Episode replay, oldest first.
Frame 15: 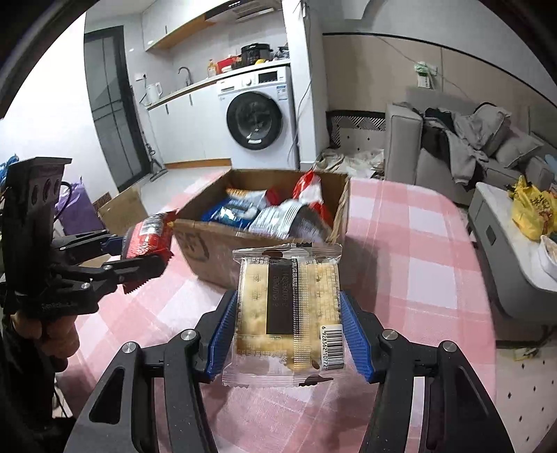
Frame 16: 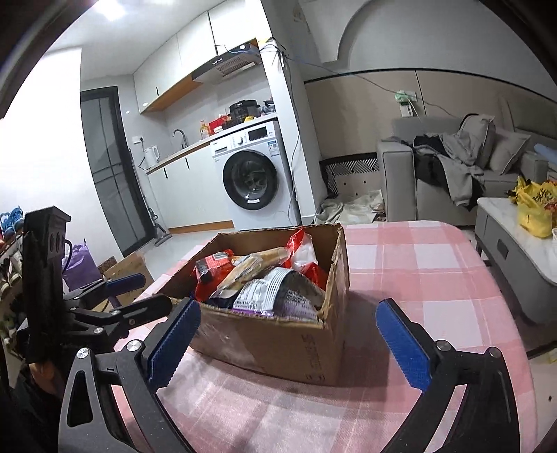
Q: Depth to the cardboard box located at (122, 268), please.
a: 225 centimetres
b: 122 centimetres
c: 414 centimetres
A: b
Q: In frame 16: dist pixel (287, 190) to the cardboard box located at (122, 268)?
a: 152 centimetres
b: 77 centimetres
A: a
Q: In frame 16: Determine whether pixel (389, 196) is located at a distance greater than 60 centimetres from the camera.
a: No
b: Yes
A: b
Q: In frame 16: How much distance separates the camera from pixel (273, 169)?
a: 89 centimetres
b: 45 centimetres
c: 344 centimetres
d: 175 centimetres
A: d
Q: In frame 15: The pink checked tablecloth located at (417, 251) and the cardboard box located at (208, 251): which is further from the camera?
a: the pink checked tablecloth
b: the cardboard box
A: a
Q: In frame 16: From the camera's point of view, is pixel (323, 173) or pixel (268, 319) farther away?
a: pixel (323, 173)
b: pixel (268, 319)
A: a
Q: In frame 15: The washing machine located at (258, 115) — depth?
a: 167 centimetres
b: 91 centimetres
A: a
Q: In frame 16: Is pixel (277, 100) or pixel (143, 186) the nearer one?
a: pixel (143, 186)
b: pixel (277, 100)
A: b
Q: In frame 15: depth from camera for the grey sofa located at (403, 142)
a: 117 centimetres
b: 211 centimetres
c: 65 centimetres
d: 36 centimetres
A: a
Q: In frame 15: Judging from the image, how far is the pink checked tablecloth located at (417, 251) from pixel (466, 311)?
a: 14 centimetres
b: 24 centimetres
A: a
